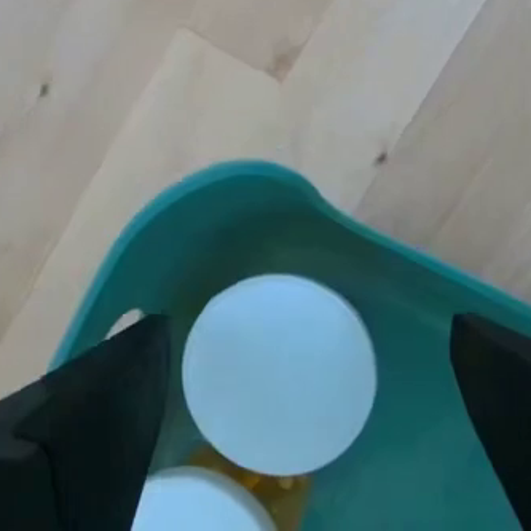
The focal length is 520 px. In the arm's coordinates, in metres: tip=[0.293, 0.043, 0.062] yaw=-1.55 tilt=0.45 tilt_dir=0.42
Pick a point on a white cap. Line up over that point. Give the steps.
White cap: at (279, 362)
Going straight down, the gripper lands at: (316, 337)
Gap right in the picture ≈ -0.008 m
Gap up in the picture ≈ -0.006 m
Picture right, in the arm's axes = (cos(yaw), sin(yaw)) = (cos(-1.55), sin(-1.55)) = (0.021, -1.000)
Picture up, in the arm's axes = (-sin(yaw), cos(yaw)) = (1.000, 0.021)
Move = gap right · picture right + gap up · picture up = -0.008 · (0.021, -1.000) + (-0.006) · (1.000, 0.021) = (-0.006, 0.008) m
Target = tip + move = (0.293, 0.043) + (-0.006, 0.008) = (0.287, 0.051) m
Length of the move = √((-0.006)² + 0.008²) = 0.010 m
Lined up to begin with (within 0.02 m)? 0.010 < 0.02, so yes
